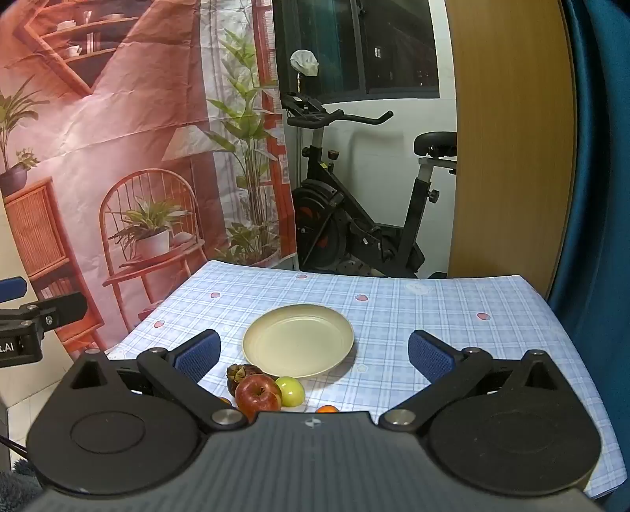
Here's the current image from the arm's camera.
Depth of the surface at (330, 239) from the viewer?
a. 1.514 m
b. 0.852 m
a.
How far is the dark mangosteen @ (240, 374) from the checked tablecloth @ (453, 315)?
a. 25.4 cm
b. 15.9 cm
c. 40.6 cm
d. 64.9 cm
c.
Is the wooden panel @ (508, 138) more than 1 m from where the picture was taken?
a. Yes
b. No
b.
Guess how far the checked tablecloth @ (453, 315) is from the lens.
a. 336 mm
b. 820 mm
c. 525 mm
c.
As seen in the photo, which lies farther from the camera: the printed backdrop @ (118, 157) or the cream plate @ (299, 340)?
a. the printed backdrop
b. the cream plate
a.
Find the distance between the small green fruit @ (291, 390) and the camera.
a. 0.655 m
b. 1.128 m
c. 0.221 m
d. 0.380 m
d.
